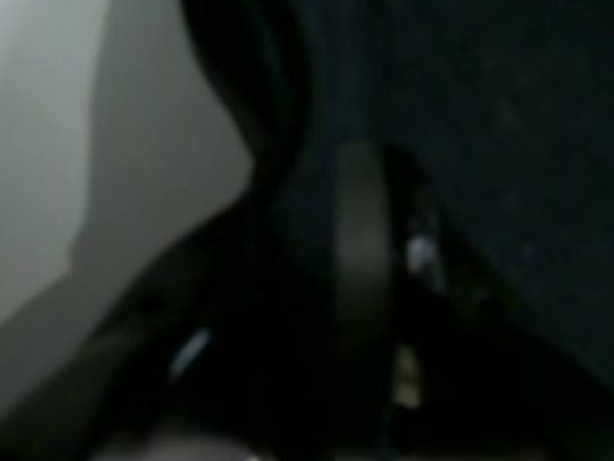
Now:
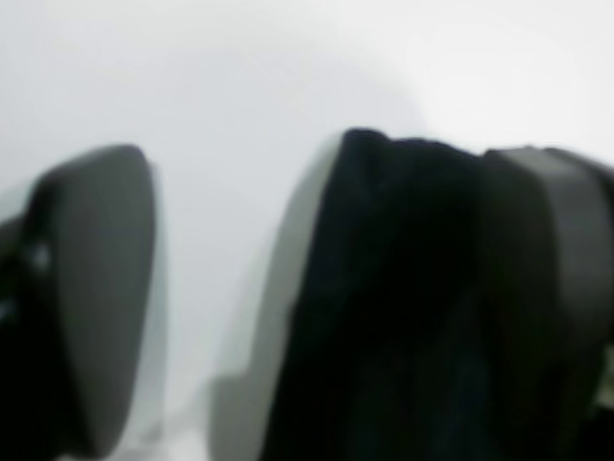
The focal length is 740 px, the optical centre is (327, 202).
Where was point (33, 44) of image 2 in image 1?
out of view
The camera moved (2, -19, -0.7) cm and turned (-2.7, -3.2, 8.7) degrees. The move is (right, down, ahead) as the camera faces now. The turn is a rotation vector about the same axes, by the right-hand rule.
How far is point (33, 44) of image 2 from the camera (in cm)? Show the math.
Match in image 1: out of view, so can't triangulate
Estimated depth: about 13.0 cm
